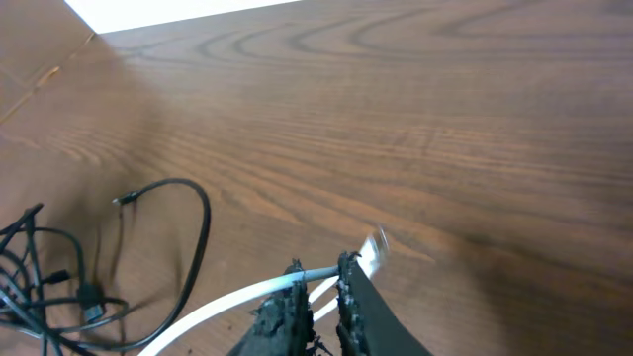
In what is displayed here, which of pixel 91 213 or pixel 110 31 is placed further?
pixel 110 31

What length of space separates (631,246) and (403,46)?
25.3cm

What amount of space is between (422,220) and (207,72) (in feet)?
1.28

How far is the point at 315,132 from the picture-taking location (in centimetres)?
31.7

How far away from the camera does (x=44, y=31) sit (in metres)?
0.76

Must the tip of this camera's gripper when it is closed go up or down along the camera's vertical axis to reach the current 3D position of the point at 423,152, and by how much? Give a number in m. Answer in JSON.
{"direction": "up", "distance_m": 0.054}

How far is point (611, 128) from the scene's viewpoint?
0.692ft

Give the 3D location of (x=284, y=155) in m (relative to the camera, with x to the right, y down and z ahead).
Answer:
(-0.029, -0.020, 0.316)

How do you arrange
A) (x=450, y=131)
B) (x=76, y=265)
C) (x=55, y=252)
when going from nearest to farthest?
(x=450, y=131), (x=76, y=265), (x=55, y=252)

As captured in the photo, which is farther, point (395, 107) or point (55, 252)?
point (55, 252)

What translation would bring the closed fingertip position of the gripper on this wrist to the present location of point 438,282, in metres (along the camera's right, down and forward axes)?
(0.078, 0.031, 0.105)

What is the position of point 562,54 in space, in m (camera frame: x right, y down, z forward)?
(0.202, -0.099, 0.258)

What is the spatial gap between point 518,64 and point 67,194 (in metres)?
0.55

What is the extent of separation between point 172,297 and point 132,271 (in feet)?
0.22

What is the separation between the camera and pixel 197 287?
10.57 inches

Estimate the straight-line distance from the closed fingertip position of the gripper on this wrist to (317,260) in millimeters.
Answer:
148

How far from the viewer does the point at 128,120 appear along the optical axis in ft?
1.61

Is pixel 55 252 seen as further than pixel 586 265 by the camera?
Yes

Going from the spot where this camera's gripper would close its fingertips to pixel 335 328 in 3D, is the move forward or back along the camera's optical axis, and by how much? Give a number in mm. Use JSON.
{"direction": "back", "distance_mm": 31}

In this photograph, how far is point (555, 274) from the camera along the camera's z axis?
0.587 ft

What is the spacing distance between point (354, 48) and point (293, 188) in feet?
0.62

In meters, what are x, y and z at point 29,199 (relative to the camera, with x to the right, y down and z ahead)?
(-0.422, 0.034, 0.472)

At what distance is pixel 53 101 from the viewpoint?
67.6 centimetres

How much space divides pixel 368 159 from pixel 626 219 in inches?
6.50

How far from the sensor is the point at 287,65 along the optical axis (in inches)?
15.85

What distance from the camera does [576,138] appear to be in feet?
0.71

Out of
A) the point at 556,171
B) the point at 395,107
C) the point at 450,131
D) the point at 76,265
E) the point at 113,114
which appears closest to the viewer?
the point at 556,171
